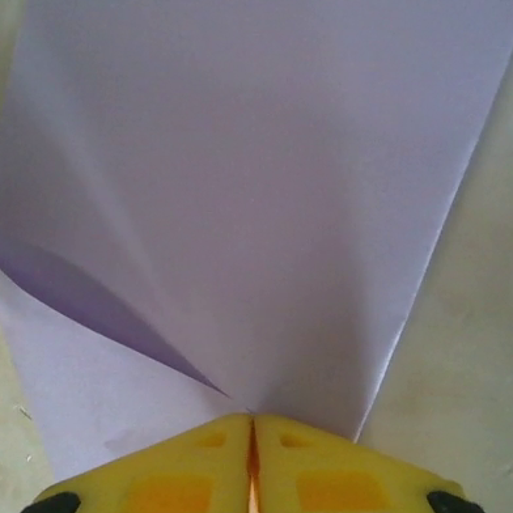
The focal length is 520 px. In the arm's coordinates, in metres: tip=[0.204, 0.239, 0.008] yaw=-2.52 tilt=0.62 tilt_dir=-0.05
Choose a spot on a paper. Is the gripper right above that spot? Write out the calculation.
Paper: pixel (246, 109)
Spot straight below the gripper: (260, 437)
Gap right in the picture ≈ -0.001 m
Gap up in the picture ≈ 0.059 m
Picture right, in the arm's axes = (cos(yaw), sin(yaw)) = (cos(-2.52), sin(-2.52)) = (-0.813, -0.582)
Picture up, in the arm's axes = (-sin(yaw), cos(yaw)) = (0.582, -0.813)
Move = gap right × picture right + gap up × picture up = -0.001 × (-0.813, -0.582) + 0.059 × (0.582, -0.813) = (0.035, -0.047) m
Target = tip + move = (0.204, 0.239) + (0.035, -0.047) = (0.239, 0.192) m
Length of the move = √(0.035² + (-0.047)²) = 0.059 m
Lined up (within 0.02 m)? 0.059 ≥ 0.02, so no
